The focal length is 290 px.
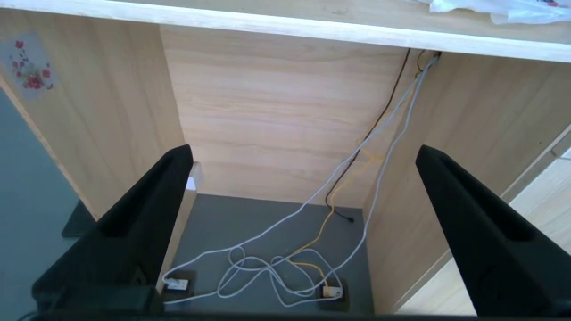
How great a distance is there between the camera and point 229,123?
1.04 m

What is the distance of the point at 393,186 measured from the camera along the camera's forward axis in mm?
1001

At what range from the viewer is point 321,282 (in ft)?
3.64

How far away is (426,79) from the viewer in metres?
0.83

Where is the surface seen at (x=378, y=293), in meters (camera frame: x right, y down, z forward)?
(0.326, 0.443, 1.049)

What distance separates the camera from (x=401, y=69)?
85.2cm

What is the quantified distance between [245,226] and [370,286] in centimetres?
54.0

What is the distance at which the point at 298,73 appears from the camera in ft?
2.94

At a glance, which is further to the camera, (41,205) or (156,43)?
(41,205)

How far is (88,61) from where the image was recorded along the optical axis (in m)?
0.57

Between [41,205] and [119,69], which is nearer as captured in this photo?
[119,69]

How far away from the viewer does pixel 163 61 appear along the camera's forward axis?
871mm

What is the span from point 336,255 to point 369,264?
0.13 metres

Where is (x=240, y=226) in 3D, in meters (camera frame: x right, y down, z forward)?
(-0.189, 0.246, 1.237)

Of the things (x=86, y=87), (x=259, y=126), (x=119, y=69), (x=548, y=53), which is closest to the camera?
(x=548, y=53)

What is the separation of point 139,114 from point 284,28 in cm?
61.5

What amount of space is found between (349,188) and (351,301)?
0.43 metres

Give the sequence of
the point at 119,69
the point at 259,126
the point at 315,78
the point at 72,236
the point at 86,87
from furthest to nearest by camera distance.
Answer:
1. the point at 72,236
2. the point at 259,126
3. the point at 315,78
4. the point at 119,69
5. the point at 86,87

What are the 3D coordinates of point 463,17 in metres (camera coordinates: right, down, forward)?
(0.183, -0.156, 0.306)

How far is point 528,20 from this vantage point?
10.95 inches

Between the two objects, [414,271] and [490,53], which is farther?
[414,271]

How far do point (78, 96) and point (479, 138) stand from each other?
2.540 feet

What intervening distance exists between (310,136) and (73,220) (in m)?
1.04
